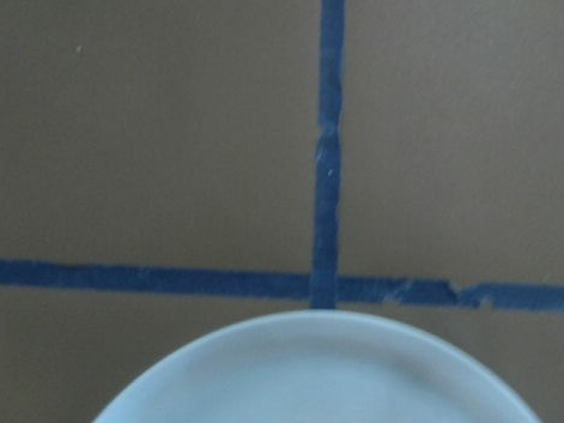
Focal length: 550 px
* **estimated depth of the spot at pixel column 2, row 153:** 227 mm.
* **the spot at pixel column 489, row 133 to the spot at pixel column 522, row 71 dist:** 30 mm.
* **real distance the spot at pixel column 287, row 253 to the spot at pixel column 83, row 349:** 84 mm.
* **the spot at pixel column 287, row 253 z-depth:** 214 mm.
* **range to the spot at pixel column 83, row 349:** 214 mm.
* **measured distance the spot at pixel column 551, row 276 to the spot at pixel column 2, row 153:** 220 mm.
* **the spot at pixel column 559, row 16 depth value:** 222 mm.
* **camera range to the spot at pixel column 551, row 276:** 206 mm.
